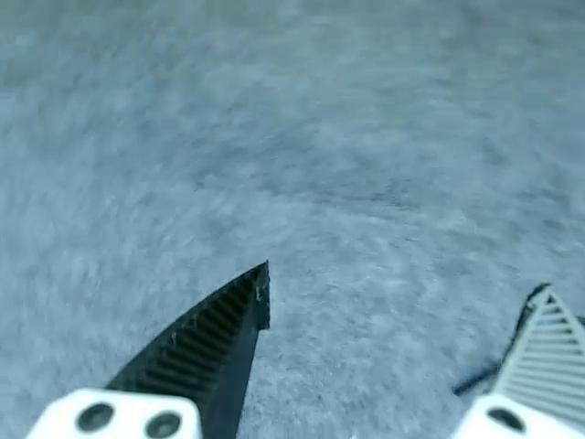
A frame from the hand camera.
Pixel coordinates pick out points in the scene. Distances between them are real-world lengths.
range the spot at pixel [465, 346] to the spot at pixel [488, 313] - 17 mm
how much farther the spot at pixel [412, 173] is than the spot at pixel [219, 388] - 91 mm
farther from viewpoint the spot at pixel [465, 346] vs the spot at pixel [263, 270] - The spot at pixel [465, 346]
the spot at pixel [162, 107]–the spot at pixel [359, 358] distance - 150 mm
depth at the spot at pixel [359, 358] - 186 mm
line length the spot at pixel [219, 388] to the spot at pixel [263, 270] - 44 mm
the spot at pixel [488, 313] camera depth - 174 mm
